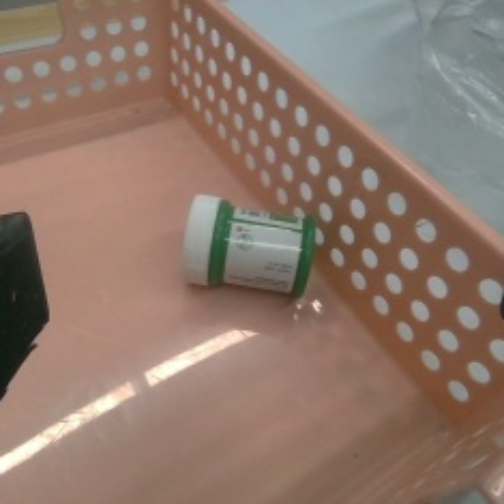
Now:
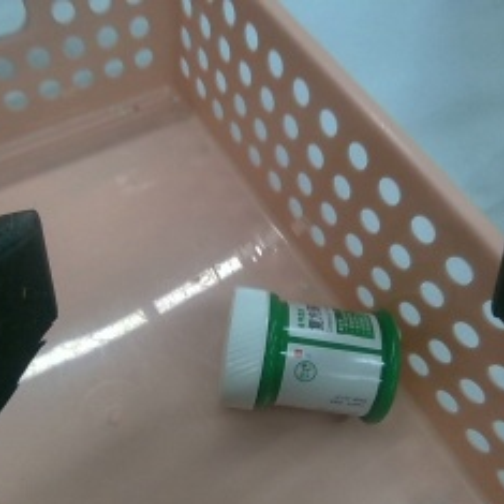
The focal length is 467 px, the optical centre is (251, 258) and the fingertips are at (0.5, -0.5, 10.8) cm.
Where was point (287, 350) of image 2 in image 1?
[230, 235]
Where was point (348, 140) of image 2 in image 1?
[294, 106]
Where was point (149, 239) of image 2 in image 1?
[139, 191]
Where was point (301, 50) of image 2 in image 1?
[263, 52]
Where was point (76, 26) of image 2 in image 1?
[96, 43]
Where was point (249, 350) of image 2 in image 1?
[201, 235]
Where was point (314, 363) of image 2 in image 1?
[251, 236]
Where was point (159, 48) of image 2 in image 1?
[156, 67]
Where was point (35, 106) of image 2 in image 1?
[61, 101]
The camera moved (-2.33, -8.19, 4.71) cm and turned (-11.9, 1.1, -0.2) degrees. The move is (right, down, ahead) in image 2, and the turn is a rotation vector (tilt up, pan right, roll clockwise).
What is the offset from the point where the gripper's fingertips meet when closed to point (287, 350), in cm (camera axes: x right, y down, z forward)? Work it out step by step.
Match in image 1: (230, 235)
Lens distortion: small
With the camera's turn undone = (230, 235) rotated by (11.9, -1.1, 0.2) degrees = (220, 135)
Parallax in y = 135 - 350 = -215 px
Pixels from centre = 135 - 258 = -123 px
Depth = (focal length * move down - pixels from centre * move ahead) / parallax = (467 * (-8.19) - (-123) * 4.71) / (-215) = (-3824.73 - (-579.33)) / (-215) = -3245.4 / (-215) = 15.1 cm
Right of the camera = (x - centre x) * depth / focal length = (287 - 251) * 15.1 / 467 = 1.2 cm
Down from the camera = (y - centre y) * depth / focal length = (350 - 258) * 15.1 / 467 = 3.0 cm
From the fingertips = (right, down, depth) - fingertips = (1.2, 3.0, 15.1) - (0.5, -0.5, 10.8) = (0.7, 3.5, 4.3) cm
Between the fingers? no
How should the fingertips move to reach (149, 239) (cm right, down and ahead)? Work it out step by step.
Match in image 1: (139, 191)
Lens distortion: small
With the camera's turn undone = (139, 191) rotated by (11.9, -1.1, 0.2) degrees = (124, 86)
Parallax in y = 86 - 239 = -153 px
Pixels from centre = 86 - 258 = -172 px
Depth = (focal length * move down - pixels from centre * move ahead) / parallax = (467 * (-8.19) - (-172) * 4.71) / (-153) = (-3824.73 - (-810.12)) / (-153) = -3014.61 / (-153) = 19.7 cm
Right of the camera = (x - centre x) * depth / focal length = (149 - 251) * 19.7 / 467 = -4.3 cm
Down from the camera = (y - centre y) * depth / focal length = (239 - 258) * 19.7 / 467 = -0.8 cm
From the fingertips = (right, down, depth) - fingertips = (-4.3, -0.8, 19.7) - (0.5, -0.5, 10.8) = (-4.8, -0.3, 8.9) cm
Between the fingers? no
